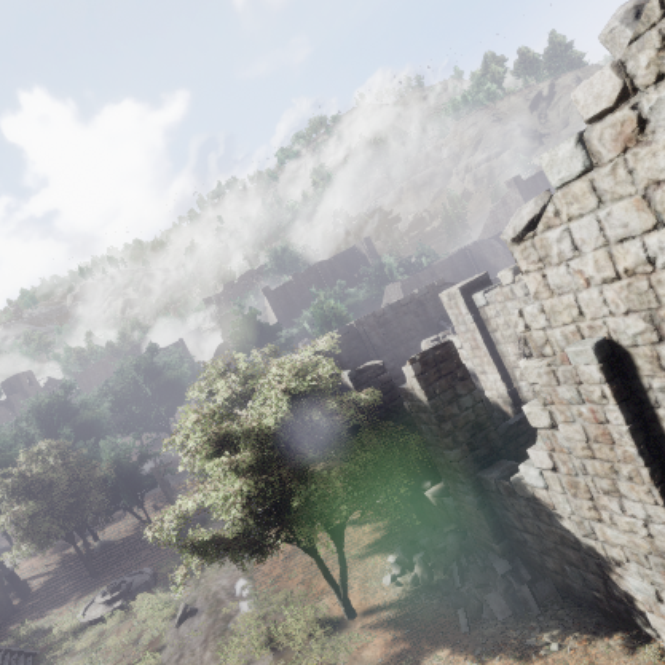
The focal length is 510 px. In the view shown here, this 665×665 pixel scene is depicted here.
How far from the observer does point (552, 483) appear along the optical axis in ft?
34.3

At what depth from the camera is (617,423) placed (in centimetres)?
790

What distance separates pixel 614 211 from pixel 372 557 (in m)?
14.1

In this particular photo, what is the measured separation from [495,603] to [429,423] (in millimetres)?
4461

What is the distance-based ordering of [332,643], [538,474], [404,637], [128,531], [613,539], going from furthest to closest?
1. [128,531]
2. [332,643]
3. [404,637]
4. [538,474]
5. [613,539]

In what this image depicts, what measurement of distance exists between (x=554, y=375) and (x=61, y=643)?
23.9m

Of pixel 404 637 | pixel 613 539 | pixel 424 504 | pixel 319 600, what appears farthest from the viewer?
pixel 424 504

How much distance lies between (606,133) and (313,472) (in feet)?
27.0

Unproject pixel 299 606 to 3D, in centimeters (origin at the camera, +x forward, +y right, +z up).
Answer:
(1478, -106, -832)

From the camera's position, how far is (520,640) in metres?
11.0

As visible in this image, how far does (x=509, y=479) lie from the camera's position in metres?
12.5

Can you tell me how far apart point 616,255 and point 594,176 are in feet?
3.45

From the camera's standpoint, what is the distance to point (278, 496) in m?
12.3

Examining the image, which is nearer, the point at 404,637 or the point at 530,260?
the point at 530,260

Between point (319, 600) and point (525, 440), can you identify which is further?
point (525, 440)

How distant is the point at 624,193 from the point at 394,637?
37.0ft

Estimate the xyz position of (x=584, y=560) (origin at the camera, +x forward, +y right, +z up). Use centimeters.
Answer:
(1068, 496, -463)

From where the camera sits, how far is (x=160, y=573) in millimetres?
24586

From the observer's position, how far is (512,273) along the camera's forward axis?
54.4 feet

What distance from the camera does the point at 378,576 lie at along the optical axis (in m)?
16.0

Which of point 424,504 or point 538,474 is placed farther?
point 424,504

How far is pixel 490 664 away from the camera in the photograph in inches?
421

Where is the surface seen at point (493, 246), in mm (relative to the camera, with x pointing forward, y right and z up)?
(59156, 16844, 8965)
